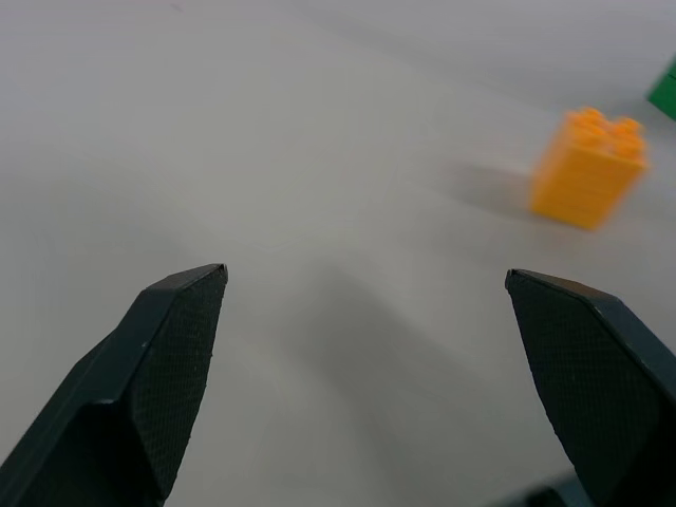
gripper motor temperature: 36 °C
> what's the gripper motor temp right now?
The gripper motor is at 36 °C.
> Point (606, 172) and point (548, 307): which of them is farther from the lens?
Point (606, 172)
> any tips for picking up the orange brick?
Open the jaws around two opposite flat sides and close gently, keeping clear of the studs on top.
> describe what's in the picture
Two dark gripper fingers reach over a plain grey-white surface, with a studded orange toy brick at the upper right and part of a green object at the right edge.
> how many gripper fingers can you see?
There are two gripper fingers in view.
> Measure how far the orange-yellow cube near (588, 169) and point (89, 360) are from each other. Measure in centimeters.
19.2 centimeters
